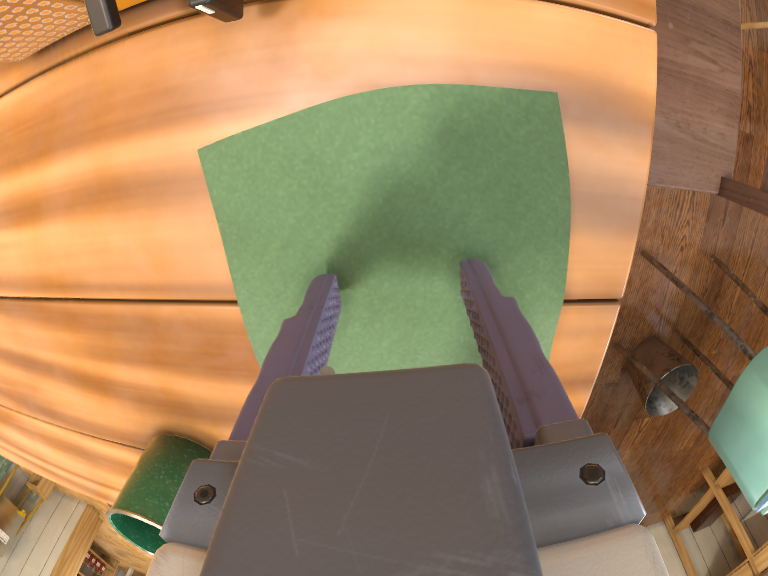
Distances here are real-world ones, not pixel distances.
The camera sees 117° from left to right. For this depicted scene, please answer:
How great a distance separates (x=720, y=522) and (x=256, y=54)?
139.92 inches

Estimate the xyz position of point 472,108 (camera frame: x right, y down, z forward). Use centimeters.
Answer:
(3.8, -7.6, 14.5)

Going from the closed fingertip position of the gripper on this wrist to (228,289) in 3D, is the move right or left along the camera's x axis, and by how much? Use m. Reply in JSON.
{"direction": "left", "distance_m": 0.089}

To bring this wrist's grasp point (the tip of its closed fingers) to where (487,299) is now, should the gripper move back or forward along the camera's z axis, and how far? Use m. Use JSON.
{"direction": "back", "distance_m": 0.042}

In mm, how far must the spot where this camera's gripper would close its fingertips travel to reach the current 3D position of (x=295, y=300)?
57

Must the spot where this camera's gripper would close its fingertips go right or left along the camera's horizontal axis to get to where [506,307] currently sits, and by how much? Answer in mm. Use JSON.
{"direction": "right", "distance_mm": 34}

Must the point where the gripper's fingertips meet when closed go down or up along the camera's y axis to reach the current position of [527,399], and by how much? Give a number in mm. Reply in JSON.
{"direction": "down", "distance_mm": 28}

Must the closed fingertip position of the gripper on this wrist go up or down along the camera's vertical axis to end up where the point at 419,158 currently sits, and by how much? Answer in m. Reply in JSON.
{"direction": "up", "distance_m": 0.054}

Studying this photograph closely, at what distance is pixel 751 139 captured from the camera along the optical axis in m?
0.761

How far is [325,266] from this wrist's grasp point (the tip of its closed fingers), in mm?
38

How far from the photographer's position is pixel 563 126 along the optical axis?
0.146m

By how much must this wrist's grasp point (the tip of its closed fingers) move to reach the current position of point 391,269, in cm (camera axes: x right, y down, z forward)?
(-0.3, -0.7, 1.2)

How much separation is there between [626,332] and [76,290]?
1.380 meters

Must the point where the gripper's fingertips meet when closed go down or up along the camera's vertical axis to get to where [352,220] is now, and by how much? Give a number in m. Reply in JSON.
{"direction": "up", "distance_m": 0.029}

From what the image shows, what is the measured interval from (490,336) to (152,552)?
308 mm

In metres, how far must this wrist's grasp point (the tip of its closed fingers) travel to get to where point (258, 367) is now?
0.104

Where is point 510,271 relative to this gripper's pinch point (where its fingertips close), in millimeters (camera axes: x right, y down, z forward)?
(55, -6, 10)

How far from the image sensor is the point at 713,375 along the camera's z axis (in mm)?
1198

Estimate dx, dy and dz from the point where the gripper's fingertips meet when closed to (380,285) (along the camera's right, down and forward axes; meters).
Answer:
(-0.009, 0.001, 0.016)

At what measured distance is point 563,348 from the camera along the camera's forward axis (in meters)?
0.200
